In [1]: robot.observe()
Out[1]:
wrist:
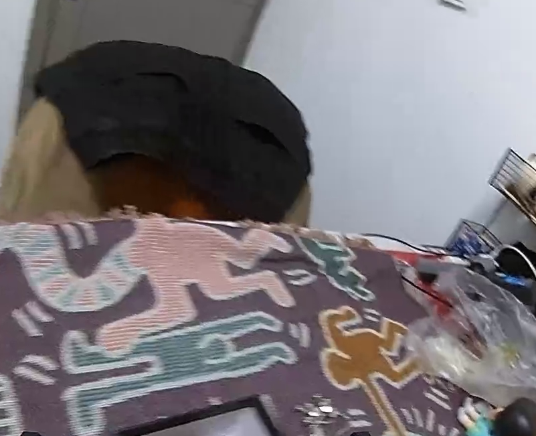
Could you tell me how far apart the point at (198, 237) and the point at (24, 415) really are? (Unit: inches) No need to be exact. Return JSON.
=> {"result_in": 11}
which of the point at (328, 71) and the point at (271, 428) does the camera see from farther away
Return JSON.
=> {"result": "point at (328, 71)"}
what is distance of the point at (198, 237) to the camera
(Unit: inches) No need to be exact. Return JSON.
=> {"result_in": 18}
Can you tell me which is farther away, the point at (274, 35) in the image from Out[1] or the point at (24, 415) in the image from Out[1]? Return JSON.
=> {"result": "point at (274, 35) in the image from Out[1]"}
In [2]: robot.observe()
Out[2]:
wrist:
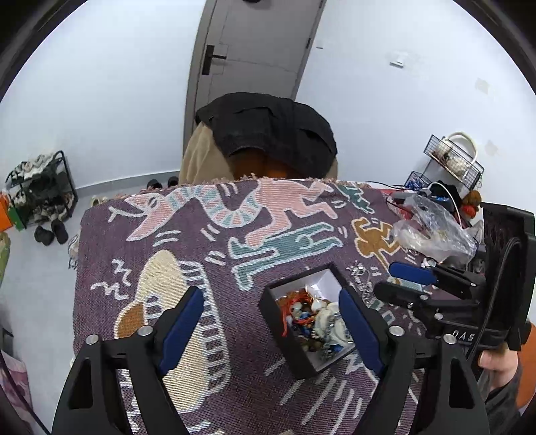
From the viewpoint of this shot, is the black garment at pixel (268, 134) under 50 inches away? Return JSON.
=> {"result": true}
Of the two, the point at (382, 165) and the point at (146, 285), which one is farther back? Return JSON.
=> {"result": "point at (382, 165)"}
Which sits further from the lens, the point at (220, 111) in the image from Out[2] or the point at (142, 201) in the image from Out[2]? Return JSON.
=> {"result": "point at (220, 111) in the image from Out[2]"}
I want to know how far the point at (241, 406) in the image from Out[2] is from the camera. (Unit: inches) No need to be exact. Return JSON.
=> {"result_in": 7}
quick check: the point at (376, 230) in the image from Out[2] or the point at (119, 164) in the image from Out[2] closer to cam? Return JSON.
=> {"result": "point at (376, 230) in the image from Out[2]"}
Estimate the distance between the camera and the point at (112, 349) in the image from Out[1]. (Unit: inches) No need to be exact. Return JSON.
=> {"result_in": 12}
